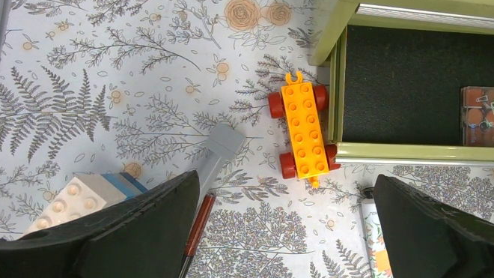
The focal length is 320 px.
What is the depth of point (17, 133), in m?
0.332
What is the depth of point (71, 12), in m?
0.344
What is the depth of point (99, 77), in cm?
34.2
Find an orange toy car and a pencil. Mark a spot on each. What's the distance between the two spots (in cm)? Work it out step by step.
Orange toy car: at (300, 100), depth ≈ 32.7 cm
Pencil: at (209, 199), depth ≈ 33.4 cm
Offset in the image plane ≈ 13.8 cm
Depth offset = 33.4 - 32.7 = 0.7 cm
Total distance = √(offset in the image plane² + depth offset²) = √(13.8² + 0.7²) = 13.8 cm
